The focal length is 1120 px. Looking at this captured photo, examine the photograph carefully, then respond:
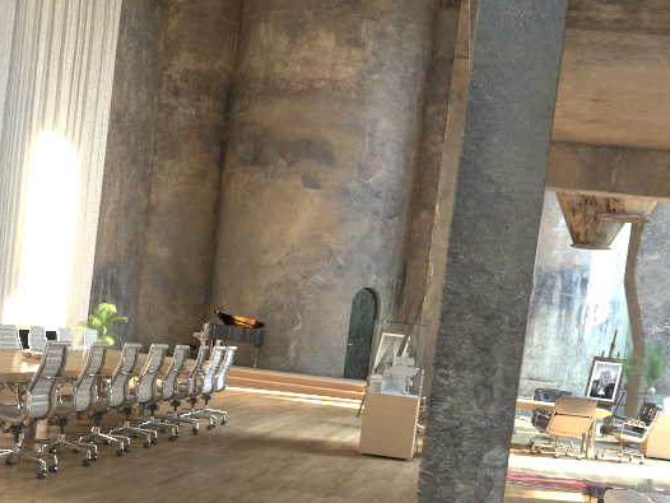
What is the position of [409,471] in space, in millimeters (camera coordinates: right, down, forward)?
(775, 2270, 11423)

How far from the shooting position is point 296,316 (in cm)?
2720

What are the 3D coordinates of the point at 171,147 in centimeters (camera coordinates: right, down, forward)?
(-409, -256, 2842)

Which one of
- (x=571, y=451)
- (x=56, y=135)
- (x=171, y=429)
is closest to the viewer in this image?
(x=171, y=429)

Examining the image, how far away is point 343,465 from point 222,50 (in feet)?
64.7

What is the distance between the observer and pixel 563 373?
26506mm

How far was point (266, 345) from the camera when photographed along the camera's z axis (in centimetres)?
2727

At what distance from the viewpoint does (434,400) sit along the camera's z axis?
18.9ft

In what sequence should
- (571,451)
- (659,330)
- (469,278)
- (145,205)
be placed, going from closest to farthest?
(469,278)
(571,451)
(659,330)
(145,205)

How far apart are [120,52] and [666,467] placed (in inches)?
596

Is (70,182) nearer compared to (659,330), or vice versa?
(659,330)

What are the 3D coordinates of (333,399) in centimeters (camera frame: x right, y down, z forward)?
(-4, 312, 2357)

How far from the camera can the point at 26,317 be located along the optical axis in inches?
805

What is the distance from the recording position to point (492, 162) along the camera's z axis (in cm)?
583

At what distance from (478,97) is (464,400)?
1536mm

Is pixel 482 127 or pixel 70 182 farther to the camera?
pixel 70 182

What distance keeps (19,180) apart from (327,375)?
10.0 meters

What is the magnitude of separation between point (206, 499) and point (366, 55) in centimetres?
2090

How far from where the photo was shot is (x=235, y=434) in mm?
13144

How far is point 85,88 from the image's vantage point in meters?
22.7

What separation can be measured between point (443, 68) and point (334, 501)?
71.5 ft

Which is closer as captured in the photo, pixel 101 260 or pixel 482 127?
pixel 482 127

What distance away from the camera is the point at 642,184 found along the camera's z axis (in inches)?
524
